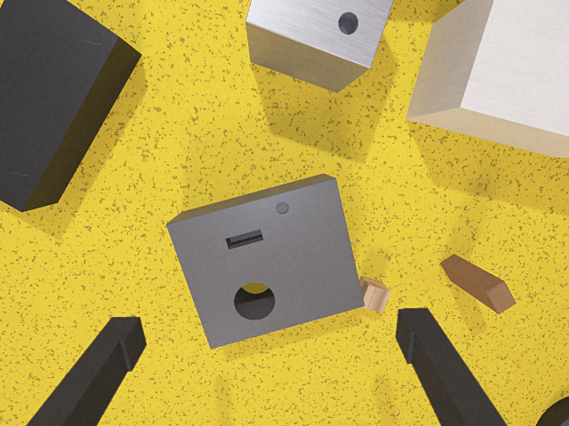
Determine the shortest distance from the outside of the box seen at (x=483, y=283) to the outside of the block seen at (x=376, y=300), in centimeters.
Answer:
5.5 cm
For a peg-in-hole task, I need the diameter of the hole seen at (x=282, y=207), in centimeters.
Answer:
0.9 cm
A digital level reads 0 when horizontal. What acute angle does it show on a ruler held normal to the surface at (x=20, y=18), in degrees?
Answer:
90 deg
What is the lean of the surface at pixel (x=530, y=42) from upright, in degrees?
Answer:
90 deg
